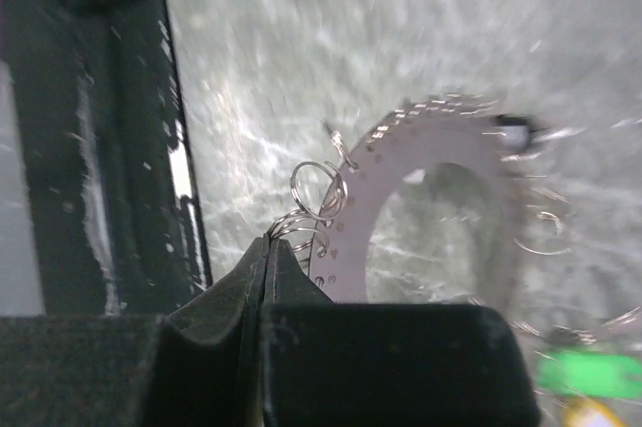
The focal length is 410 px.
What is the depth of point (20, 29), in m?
0.279
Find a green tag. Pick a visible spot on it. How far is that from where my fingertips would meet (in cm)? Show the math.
Where the fingertips would meet: at (272, 248), depth ≈ 14.9 cm
Green tag: at (579, 372), depth ≈ 21.4 cm
Ahead = object depth - fingertip depth = 21.4 - 14.9 = 6.5 cm
Right of the fingertips ≈ 15.9 cm
Down from the fingertips ≈ 7.4 cm
Distance = √(ahead² + right² + down²) = √(6.5² + 15.9² + 7.4²) = 18.7 cm
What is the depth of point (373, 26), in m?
0.239
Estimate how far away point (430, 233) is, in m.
0.231
